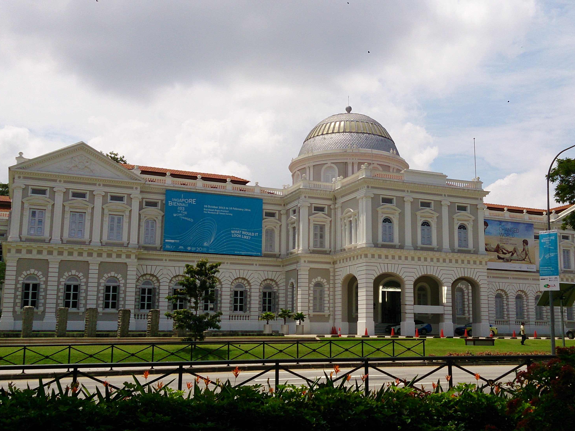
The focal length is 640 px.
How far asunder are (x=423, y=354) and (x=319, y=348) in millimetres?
4633

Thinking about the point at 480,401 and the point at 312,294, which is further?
the point at 312,294

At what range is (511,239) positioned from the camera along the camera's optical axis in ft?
192

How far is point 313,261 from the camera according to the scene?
50.3m

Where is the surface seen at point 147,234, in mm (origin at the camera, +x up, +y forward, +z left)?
(-1499, 51813, 11180)

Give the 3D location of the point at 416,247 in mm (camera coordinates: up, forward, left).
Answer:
(-2501, 48683, -9984)

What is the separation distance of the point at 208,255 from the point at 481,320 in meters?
22.3

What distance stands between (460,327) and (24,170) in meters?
36.1

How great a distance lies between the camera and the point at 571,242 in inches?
2475

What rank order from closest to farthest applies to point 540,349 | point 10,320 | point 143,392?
1. point 143,392
2. point 540,349
3. point 10,320

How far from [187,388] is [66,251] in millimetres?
35516

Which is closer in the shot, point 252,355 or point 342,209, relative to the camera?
point 252,355

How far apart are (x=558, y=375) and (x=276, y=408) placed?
3605 mm

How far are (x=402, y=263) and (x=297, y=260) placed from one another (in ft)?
28.1

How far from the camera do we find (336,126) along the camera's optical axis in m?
60.5

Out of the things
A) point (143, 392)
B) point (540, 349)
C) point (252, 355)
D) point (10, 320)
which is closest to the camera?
point (143, 392)

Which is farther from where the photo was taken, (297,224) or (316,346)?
(297,224)

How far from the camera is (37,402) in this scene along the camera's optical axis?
8079 mm

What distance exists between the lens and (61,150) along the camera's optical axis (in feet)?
160

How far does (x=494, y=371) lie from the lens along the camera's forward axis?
74.1 feet

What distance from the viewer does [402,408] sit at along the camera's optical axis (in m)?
8.73

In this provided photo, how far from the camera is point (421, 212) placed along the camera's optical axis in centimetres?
4885

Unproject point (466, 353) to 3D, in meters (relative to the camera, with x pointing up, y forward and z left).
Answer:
(-6.65, 30.29, -8.63)
